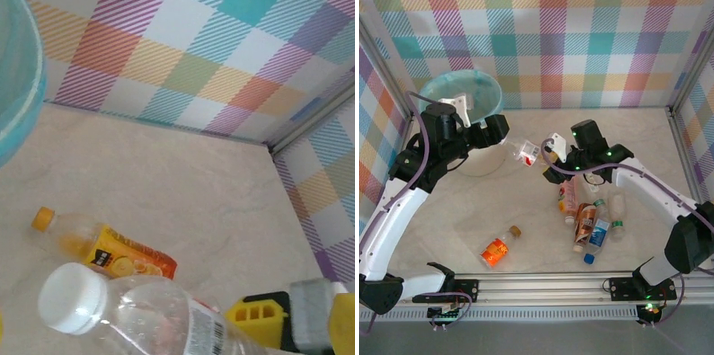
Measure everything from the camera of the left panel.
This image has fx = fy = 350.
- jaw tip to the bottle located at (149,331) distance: 11.1 cm
